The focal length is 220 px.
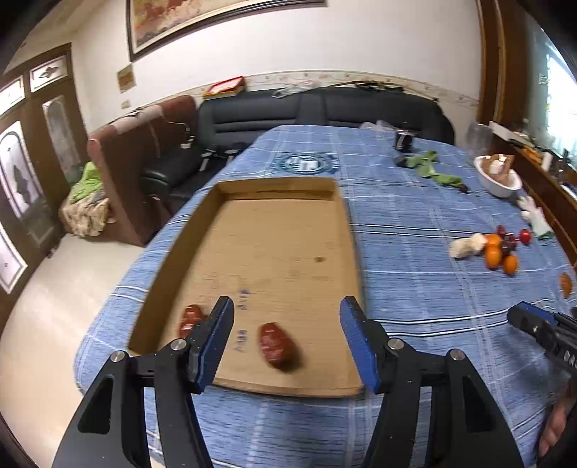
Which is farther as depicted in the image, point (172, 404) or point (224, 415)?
point (224, 415)

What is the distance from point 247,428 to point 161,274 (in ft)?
0.601

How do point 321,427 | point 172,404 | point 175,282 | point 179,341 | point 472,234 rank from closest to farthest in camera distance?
point 172,404
point 179,341
point 321,427
point 175,282
point 472,234

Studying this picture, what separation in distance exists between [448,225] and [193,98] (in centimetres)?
205.7

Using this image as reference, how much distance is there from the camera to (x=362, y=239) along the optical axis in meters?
0.290

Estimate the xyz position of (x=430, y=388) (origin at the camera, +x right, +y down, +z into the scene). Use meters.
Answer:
(0.132, 0.134, 0.138)

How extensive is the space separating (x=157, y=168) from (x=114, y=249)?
2.949ft

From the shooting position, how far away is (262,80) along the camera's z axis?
1.353 meters

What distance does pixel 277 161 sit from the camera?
498 mm

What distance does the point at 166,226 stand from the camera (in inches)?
13.21

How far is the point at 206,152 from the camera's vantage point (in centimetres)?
138.5

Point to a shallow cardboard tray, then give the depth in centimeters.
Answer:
[285,201], 36.2 centimeters

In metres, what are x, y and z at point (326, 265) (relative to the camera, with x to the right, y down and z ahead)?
(0.047, 0.028, 0.258)

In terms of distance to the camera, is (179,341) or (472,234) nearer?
(179,341)

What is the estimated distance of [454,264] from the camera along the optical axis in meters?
0.242

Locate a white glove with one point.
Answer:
(536, 216)

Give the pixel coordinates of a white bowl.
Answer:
[496, 180]

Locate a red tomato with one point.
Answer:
[525,235]

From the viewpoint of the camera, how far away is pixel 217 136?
1422 millimetres

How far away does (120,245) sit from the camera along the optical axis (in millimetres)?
1528

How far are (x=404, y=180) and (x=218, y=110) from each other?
1.476 m
